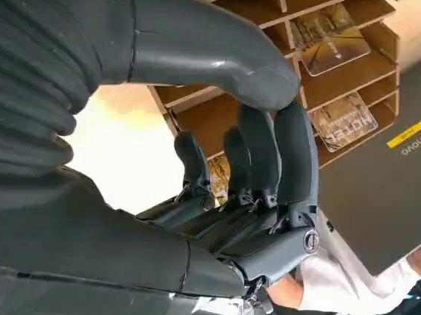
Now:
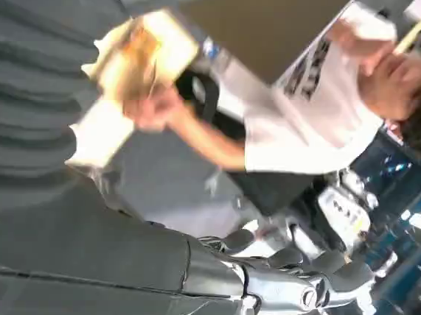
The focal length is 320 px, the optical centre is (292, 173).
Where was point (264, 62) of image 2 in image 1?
[371, 256]
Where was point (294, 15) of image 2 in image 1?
[398, 227]
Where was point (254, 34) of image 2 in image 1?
[366, 231]
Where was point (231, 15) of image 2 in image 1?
[350, 211]
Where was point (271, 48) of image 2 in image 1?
[378, 247]
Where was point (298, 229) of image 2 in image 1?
out of view
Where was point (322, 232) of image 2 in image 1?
out of view
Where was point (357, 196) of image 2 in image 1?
out of view
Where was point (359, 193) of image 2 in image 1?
out of view
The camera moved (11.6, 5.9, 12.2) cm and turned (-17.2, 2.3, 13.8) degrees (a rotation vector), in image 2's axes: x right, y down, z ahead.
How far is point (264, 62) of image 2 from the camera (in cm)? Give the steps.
Match in image 1: (371, 256)
Lens distortion: small
With the camera's turn undone = (371, 256) rotated by (17.2, -2.3, -13.8) degrees = (361, 140)
Parallax in x = 361 − 264 = 97 px
Pixels from centre = 361 − 292 = 69 px
Depth = (focal length × move right − pixels from centre × move ahead) ÷ parallax = (320 × 11.6 − 69 × 12.2) ÷ 97 = (3712 − 841.8) ÷ 97 = 2870.2 ÷ 97 = 29.6 cm
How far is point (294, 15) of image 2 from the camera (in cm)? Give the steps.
Match in image 1: (398, 227)
Lens distortion: small
With the camera's turn undone = (398, 227) rotated by (17.2, -2.3, -13.8) degrees = (383, 106)
Parallax in y = 106 − 15 = 91 px
Pixels from centre = 106 − 173 = -67 px
Depth = (focal length × move down − pixels from centre × move ahead) ÷ parallax = (320 × 5.9 − (-67) × 12.2) ÷ 91 = (1888 − (-817.4)) ÷ 91 = 2705.4 ÷ 91 = 29.7 cm
